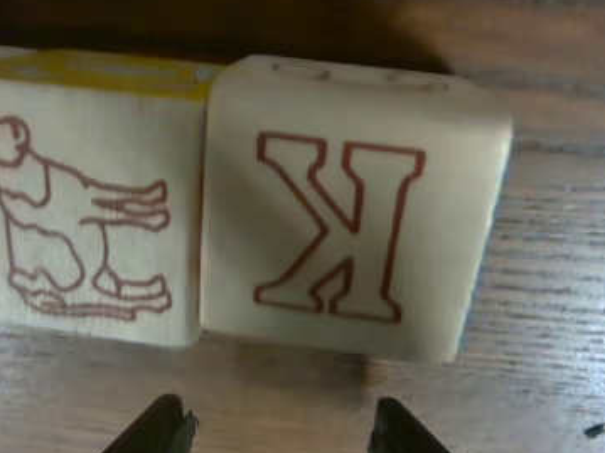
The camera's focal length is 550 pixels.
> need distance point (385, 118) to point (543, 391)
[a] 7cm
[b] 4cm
a
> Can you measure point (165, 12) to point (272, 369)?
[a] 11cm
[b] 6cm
b
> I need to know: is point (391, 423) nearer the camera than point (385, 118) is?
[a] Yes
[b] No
b
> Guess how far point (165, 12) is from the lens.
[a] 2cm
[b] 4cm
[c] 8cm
c
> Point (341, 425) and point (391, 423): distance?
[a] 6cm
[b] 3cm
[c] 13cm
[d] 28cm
b
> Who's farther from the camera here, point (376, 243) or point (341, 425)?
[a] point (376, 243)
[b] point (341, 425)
b
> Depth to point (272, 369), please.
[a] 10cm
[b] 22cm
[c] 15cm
a
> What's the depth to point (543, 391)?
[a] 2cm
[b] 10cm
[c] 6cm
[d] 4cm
b
